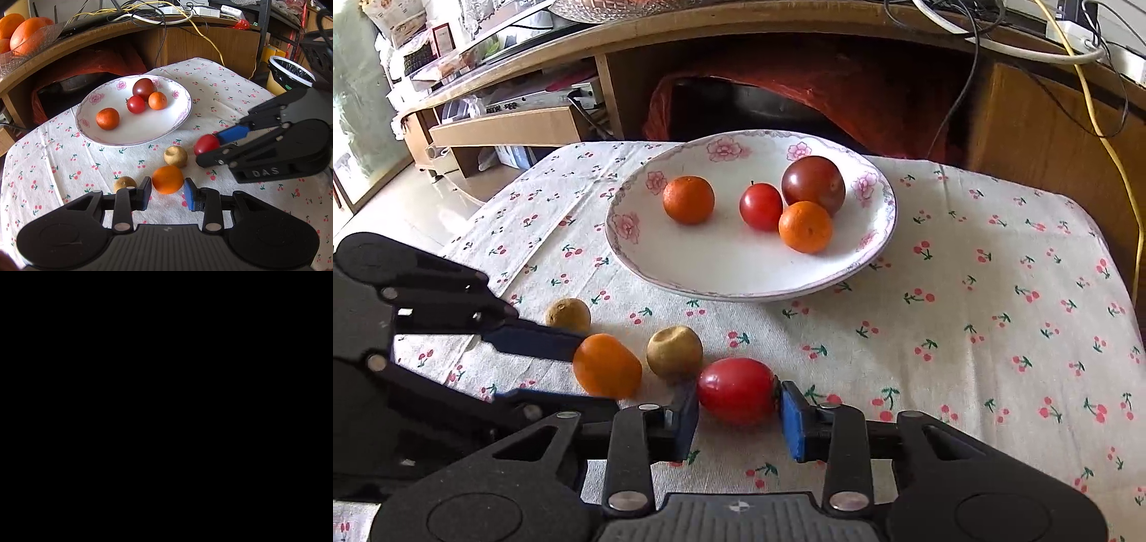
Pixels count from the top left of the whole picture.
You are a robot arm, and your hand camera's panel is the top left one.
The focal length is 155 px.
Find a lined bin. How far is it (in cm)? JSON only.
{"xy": [289, 75], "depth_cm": 38.9}
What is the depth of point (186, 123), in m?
0.238
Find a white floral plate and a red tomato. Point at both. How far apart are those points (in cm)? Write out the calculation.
White floral plate: pixel (179, 123), depth ≈ 19.3 cm
Red tomato: pixel (206, 144), depth ≈ 17.7 cm
Offset across the image ≈ 4.1 cm
Depth offset = 19.3 − 17.7 = 1.6 cm
Distance = √(offset across the image² + depth offset²) = √(4.1² + 1.6²) = 4.4 cm
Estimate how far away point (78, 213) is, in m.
0.060
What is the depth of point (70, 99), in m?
0.339
